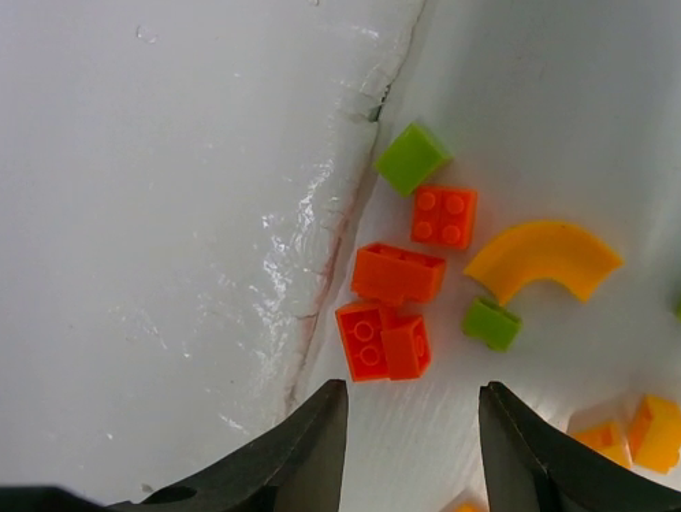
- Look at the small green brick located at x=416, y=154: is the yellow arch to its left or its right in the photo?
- Right
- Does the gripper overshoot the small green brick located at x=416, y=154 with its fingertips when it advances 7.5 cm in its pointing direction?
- Yes
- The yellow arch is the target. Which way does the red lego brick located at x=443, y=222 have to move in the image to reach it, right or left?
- Right
